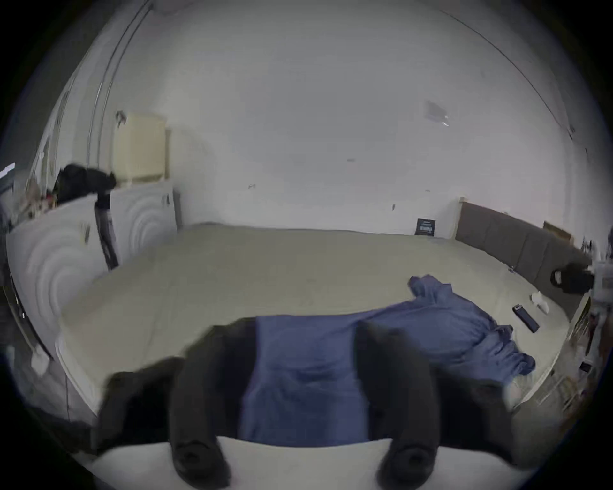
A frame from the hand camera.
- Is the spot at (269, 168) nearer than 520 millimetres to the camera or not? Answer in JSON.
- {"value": false}
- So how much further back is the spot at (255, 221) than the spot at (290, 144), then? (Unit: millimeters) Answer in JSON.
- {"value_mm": 192}
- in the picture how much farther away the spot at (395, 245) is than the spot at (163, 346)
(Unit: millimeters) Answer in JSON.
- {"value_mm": 676}
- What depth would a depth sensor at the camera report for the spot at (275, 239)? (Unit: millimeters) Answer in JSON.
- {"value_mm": 1001}
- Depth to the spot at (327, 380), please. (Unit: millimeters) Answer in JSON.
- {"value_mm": 267}
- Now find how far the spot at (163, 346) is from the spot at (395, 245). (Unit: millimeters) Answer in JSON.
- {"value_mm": 1113}
